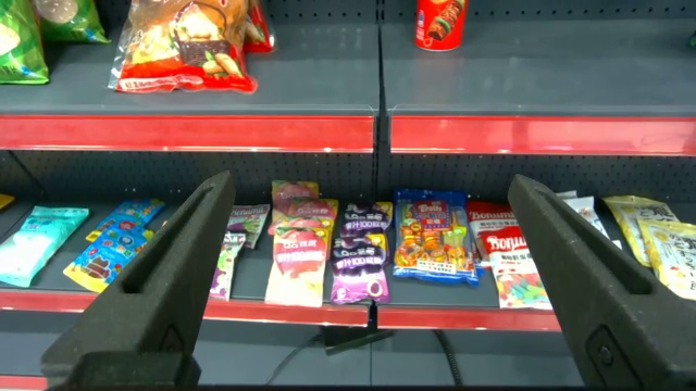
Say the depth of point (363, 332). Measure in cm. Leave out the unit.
93.8

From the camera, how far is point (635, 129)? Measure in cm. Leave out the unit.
35.3

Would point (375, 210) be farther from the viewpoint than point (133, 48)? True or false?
True

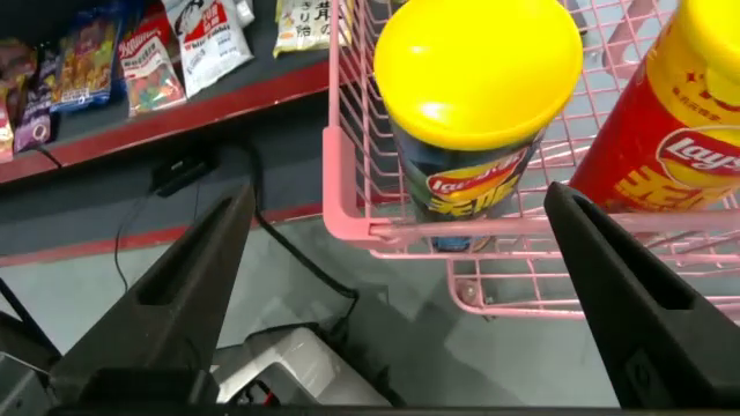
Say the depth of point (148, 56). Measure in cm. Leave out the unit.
64.3

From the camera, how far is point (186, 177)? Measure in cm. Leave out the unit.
107.5

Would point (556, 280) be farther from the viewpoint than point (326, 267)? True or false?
False

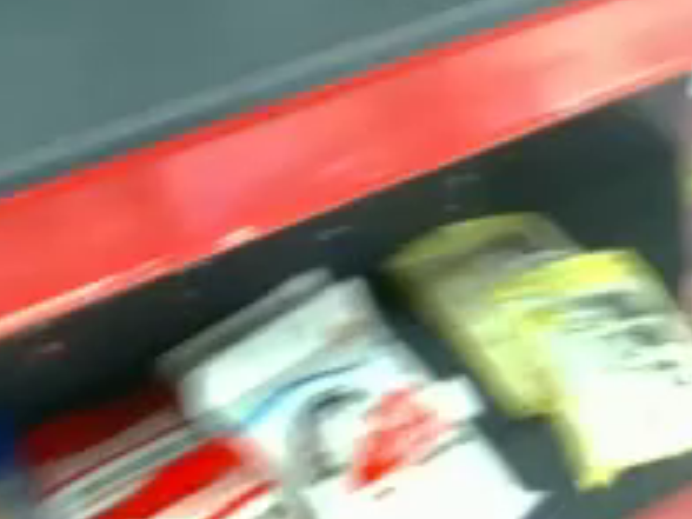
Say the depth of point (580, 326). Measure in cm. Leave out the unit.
81.0

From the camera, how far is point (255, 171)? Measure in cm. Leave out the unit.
37.5

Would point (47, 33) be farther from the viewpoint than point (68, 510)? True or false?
False

